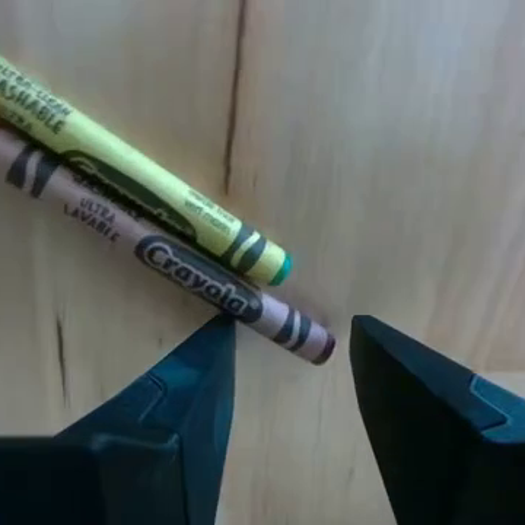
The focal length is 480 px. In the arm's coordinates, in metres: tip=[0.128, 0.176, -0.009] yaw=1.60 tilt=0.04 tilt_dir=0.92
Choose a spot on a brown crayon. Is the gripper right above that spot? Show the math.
Brown crayon: pixel (130, 239)
Where the gripper would land: (308, 342)
Error right in the picture ≈ -0.035 m
Error up in the picture ≈ 0.028 m
Picture right, in the arm's axes = (cos(yaw), sin(yaw)) = (cos(1.60), sin(1.60)) = (-0.029, 1.000)
Picture up, in the arm's axes = (-sin(yaw), cos(yaw)) = (-1.000, -0.029)
Move = error right * picture right + error up * picture up = -0.035 * (-0.029, 1.000) + 0.028 * (-1.000, -0.029) = (-0.027, -0.036) m
Target = tip + move = (0.128, 0.176) + (-0.027, -0.036) = (0.101, 0.140) m
Length of the move = sqrt((-0.027)^2 + (-0.036)^2) = 0.045 m
Lined up (within 0.02 m)? 0.045 >= 0.02, so no
